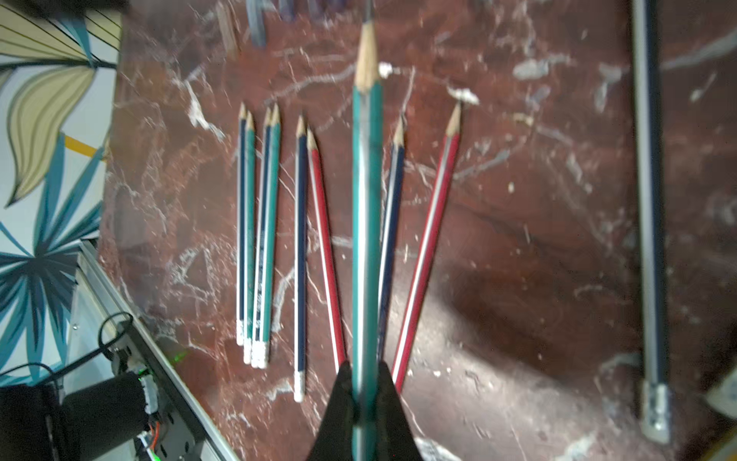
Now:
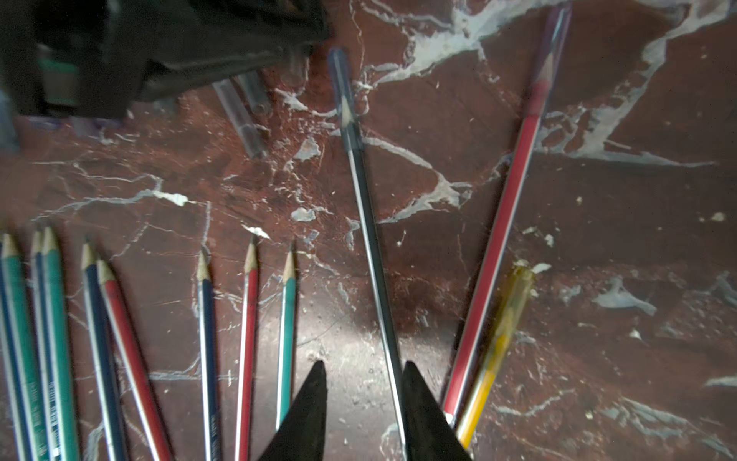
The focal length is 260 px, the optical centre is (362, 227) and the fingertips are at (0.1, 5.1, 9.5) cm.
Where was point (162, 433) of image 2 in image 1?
[335, 295]
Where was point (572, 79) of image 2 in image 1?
out of view
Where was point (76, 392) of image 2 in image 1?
[276, 245]
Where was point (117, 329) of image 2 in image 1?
[315, 193]
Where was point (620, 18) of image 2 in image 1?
out of view
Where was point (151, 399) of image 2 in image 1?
[331, 262]
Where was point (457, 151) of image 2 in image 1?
out of view
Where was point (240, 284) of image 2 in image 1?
[434, 155]
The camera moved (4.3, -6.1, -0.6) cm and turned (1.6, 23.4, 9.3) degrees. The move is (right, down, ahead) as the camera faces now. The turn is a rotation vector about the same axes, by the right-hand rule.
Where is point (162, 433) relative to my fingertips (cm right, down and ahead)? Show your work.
In image 1: (335, 295)
Lens distortion: small
Without the rotation = (335, 295) rotated by (-1.6, -23.4, -9.3) degrees = (230, 326)
Disparity in y = 326 - 433 = -107 px
Pixels from centre = 326 - 227 = 99 px
Depth = (focal length * move down - pixels from centre * move ahead) / disparity = (260 * (-6.1) - 99 * (-0.6)) / (-107) = (-1586 - (-59.4)) / (-107) = -1526.6 / (-107) = 14.3 cm
Right of the camera: about -11.1 cm
Down from the camera: about 10.6 cm
From the fingertips = (right, down, depth) - fingertips = (-11.1, 10.6, 14.3) - (0.1, 5.1, 9.5) = (-11.2, 5.5, 4.8) cm
Would closing now pinch that exact spot? no
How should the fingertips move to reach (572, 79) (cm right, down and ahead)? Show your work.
In image 1: out of view, so can't triangulate
Estimated depth: about 11.9 cm
Right of the camera: about 9.7 cm
Down from the camera: about -6.3 cm
From the fingertips = (right, down, depth) - fingertips = (9.7, -6.3, 11.9) - (0.1, 5.1, 9.5) = (9.6, -11.4, 2.4) cm
Would closing now pinch that exact spot? no
